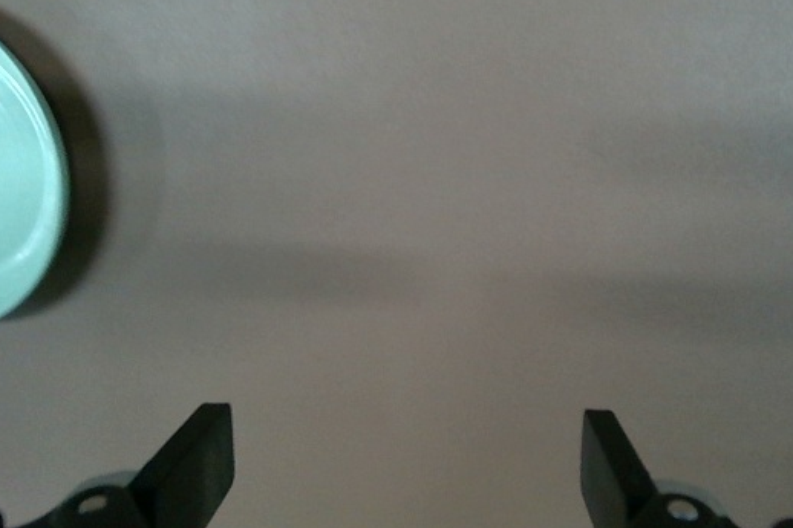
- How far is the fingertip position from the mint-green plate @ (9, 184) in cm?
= 31.7
